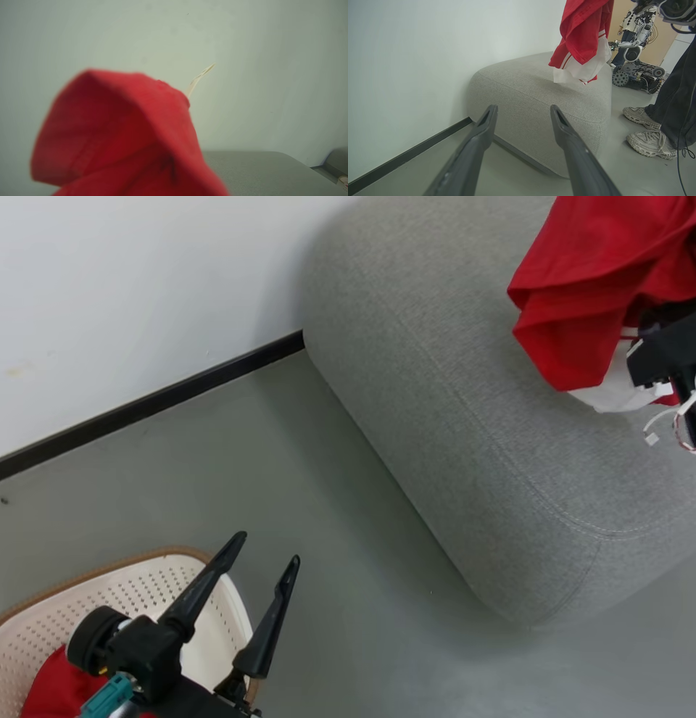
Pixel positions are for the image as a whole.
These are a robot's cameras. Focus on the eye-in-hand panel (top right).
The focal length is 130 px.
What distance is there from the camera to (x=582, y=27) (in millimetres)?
278

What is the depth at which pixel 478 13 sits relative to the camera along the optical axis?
0.489 meters

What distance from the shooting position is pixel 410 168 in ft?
1.499

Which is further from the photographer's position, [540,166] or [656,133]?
[656,133]

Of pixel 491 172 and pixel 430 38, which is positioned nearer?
pixel 430 38

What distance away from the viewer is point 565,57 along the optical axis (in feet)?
1.200

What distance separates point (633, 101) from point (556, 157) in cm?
136.9

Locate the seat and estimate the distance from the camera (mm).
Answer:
(532, 90), 437 mm

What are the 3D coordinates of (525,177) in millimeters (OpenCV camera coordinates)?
(9, 295, 516)

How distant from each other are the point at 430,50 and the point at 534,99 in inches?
14.38

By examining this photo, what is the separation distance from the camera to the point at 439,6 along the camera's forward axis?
373 mm

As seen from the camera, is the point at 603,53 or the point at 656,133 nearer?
the point at 603,53

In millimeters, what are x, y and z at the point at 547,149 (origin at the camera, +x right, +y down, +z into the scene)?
(81, 149, 426)

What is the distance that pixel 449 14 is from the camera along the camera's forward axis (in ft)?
1.334

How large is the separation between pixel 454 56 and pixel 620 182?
0.865 m

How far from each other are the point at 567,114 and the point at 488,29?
477 millimetres

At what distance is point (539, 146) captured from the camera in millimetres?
439

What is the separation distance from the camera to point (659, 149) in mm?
667
